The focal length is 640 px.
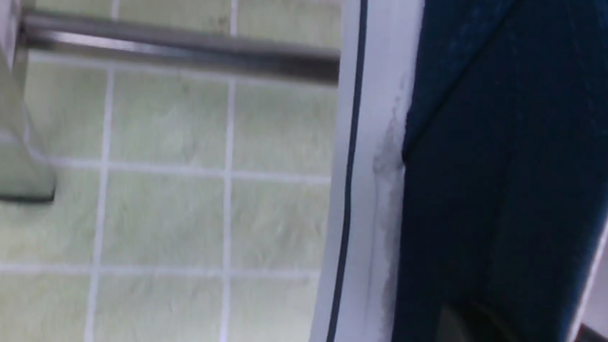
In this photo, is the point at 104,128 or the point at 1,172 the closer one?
the point at 1,172

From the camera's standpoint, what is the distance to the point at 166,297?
0.235 m

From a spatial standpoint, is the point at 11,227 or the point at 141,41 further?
the point at 11,227

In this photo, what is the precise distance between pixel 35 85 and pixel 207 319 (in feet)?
0.363

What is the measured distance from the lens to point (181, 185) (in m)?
0.247

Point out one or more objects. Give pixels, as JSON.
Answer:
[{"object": "navy canvas", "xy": [501, 137]}]

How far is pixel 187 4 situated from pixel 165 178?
0.074 meters

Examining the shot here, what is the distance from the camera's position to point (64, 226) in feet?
0.760

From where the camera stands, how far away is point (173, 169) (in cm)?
24.8

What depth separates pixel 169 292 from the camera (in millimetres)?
236

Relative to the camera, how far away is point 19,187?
0.703 ft

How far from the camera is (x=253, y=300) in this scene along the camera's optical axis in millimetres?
244

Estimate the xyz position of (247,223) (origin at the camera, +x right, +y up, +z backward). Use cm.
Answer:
(-2.2, -2.1, -25.1)

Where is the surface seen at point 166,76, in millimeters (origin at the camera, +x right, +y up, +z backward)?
(-55, 38, -256)

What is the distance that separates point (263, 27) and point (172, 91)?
4.9 centimetres

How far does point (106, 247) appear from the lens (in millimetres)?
234

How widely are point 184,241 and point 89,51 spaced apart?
0.089m

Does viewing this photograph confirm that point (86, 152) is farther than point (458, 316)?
Yes
